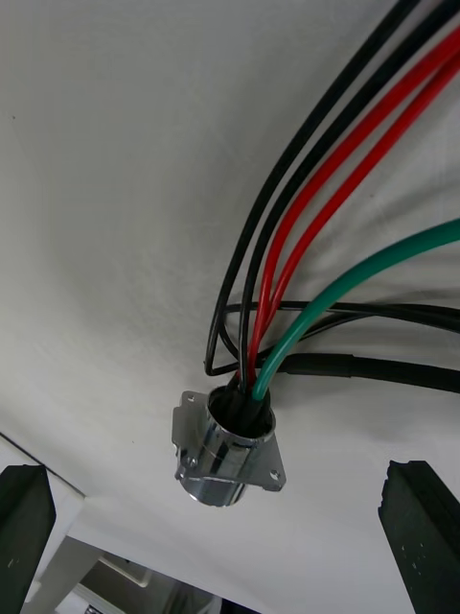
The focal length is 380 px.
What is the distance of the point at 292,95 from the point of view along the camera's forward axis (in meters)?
0.07

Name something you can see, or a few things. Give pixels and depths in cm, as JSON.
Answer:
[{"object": "socket", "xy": [226, 456], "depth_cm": 10.4}]

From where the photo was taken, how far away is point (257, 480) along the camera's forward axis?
0.342 feet

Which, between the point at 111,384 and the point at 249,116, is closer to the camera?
the point at 249,116

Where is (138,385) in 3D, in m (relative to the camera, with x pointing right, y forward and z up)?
(-0.038, 0.161, -0.034)

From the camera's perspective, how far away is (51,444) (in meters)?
0.29

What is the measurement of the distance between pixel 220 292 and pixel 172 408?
0.08 meters

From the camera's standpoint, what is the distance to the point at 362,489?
0.449ft

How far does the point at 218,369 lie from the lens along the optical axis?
0.12 m

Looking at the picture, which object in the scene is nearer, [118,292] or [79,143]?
[79,143]

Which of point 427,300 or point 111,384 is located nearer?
point 427,300

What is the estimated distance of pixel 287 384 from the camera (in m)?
0.12

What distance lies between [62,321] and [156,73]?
0.11 metres

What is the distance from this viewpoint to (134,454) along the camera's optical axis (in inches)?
8.57

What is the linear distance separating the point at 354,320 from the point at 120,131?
7.0 cm

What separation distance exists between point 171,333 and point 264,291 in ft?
0.16

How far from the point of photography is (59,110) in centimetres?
9.0

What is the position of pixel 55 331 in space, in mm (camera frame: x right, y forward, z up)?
(-75, 164, -11)
